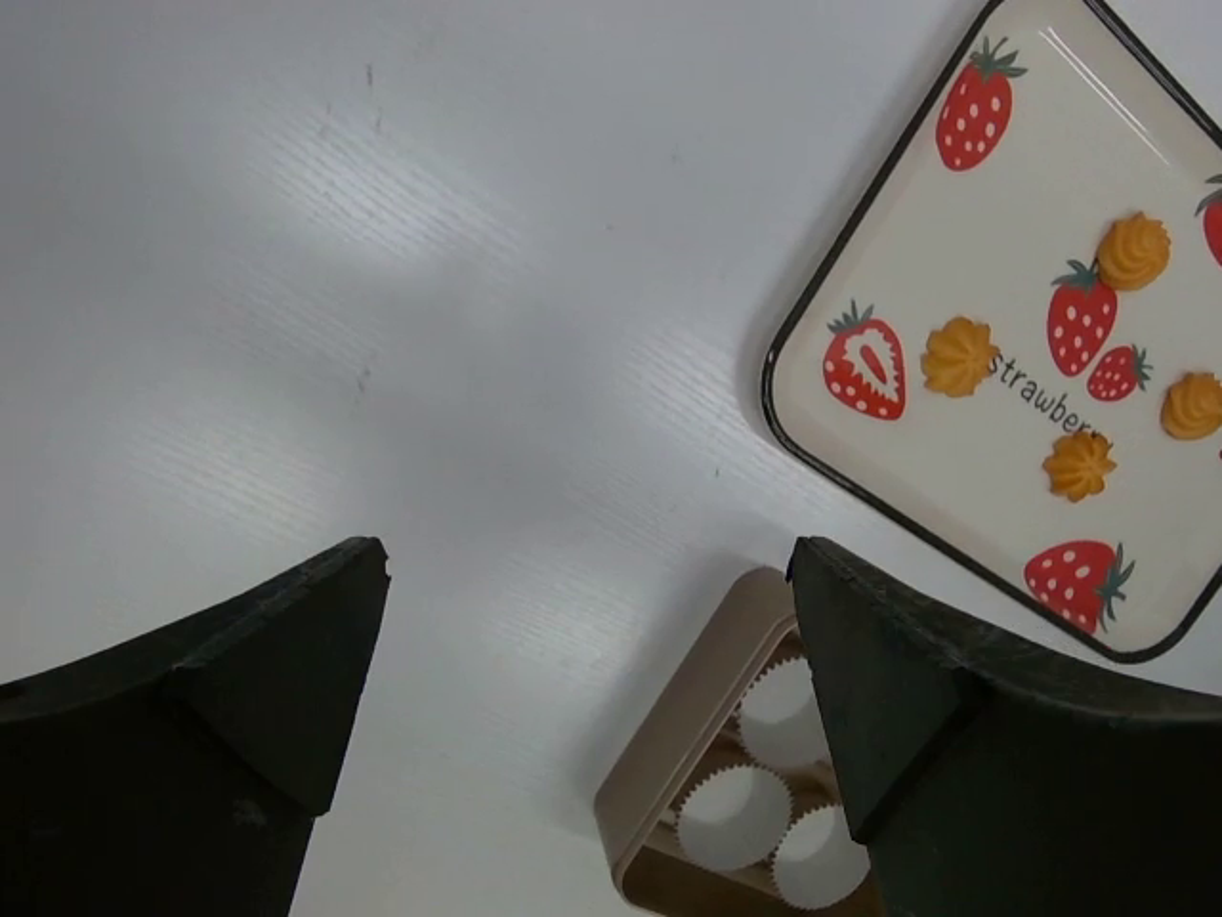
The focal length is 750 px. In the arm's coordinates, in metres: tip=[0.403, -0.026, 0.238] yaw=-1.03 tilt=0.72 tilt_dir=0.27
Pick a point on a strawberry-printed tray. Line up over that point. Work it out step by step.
Strawberry-printed tray: at (995, 358)
Spot straight below the gripper: (499, 413)
Gap right in the picture ≈ 0.272 m
Gap up in the picture ≈ 0.022 m
Picture right, in the arm's axes = (cos(yaw), sin(yaw)) = (cos(-1.03), sin(-1.03)) = (0.515, -0.857)
Picture up, in the arm's axes = (-sin(yaw), cos(yaw)) = (0.857, 0.515)
Move = gap right * picture right + gap up * picture up = 0.272 * (0.515, -0.857) + 0.022 * (0.857, 0.515) = (0.159, -0.222) m
Target = tip + move = (0.403, -0.026) + (0.159, -0.222) = (0.562, -0.248) m
Distance to move = sqrt(0.159^2 + (-0.222)^2) = 0.273 m
Lined up before the move (within 0.02 m)? 0.273 >= 0.02, so no
